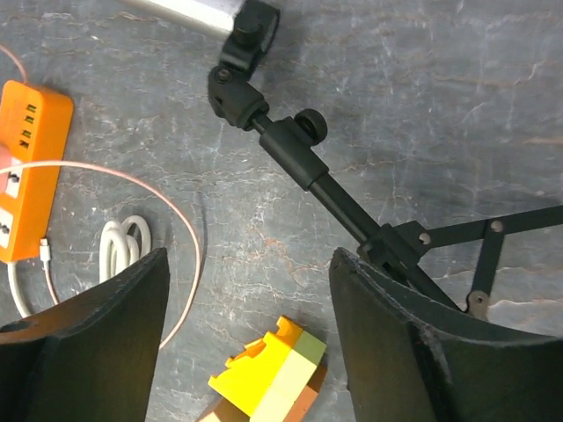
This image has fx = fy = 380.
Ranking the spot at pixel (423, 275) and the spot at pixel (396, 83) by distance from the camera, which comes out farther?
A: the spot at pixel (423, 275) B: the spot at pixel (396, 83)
B: the spot at pixel (396, 83)
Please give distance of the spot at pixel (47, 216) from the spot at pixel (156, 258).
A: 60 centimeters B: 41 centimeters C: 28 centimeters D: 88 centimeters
C: 28 centimeters
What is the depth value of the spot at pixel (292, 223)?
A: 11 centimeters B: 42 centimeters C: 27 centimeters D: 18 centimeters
C: 27 centimeters
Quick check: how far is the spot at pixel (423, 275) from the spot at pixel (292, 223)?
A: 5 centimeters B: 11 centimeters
B: 11 centimeters
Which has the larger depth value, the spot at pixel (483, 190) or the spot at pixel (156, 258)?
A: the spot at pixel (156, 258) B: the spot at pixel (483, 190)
B: the spot at pixel (483, 190)
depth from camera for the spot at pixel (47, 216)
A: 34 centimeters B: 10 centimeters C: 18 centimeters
A: 34 centimeters
